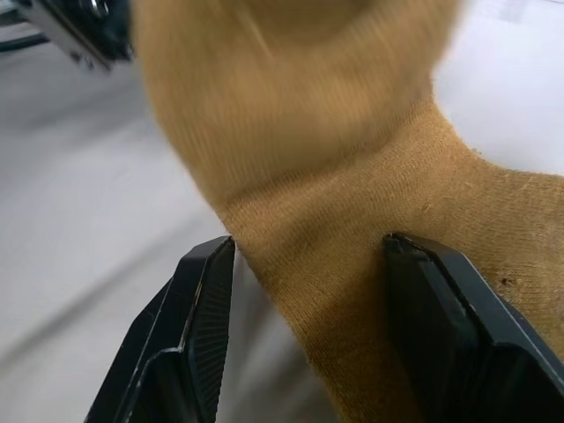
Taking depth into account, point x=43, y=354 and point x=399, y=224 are 112 mm apart.
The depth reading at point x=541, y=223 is 95 mm.
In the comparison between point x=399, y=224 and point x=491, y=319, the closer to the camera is point x=491, y=319.
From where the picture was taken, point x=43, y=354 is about 102 mm away.
